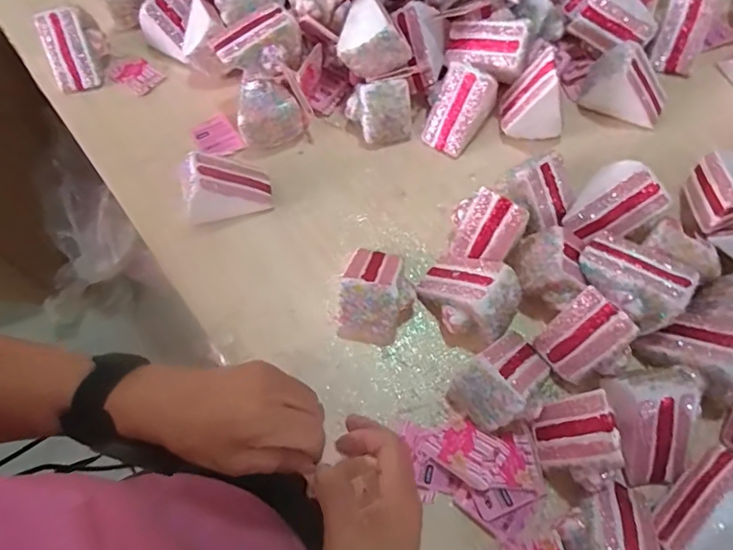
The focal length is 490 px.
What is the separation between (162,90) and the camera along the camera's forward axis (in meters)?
0.632

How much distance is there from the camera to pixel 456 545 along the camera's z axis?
42.0 centimetres

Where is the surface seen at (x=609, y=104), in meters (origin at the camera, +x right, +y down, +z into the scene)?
(0.280, -0.197, 0.568)

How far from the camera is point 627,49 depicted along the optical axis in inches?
21.02

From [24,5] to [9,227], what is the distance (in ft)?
1.907

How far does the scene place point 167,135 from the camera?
23.86 inches

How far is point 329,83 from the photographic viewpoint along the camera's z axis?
1.995 ft

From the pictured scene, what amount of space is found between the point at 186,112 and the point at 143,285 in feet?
3.026

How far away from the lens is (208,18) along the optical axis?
574mm

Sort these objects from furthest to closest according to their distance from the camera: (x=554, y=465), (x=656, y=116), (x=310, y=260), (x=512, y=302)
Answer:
(x=656, y=116)
(x=310, y=260)
(x=512, y=302)
(x=554, y=465)

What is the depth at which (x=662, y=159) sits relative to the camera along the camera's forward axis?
1.843 ft

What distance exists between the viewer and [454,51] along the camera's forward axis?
0.566 metres

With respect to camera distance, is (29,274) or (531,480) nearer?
(531,480)

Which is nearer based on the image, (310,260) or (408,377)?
(408,377)

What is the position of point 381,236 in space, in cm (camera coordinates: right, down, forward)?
(1.6, -4.1, 52.7)

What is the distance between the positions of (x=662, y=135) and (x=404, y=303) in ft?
1.241

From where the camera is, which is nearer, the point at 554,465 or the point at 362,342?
the point at 554,465

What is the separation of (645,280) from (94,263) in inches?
44.65

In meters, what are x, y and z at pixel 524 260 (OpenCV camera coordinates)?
(0.151, -0.014, 0.472)

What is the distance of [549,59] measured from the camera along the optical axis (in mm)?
505

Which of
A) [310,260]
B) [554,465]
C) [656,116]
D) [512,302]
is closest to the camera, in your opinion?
[554,465]

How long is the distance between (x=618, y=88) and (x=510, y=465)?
0.421 metres

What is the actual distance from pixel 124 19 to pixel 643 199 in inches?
26.69
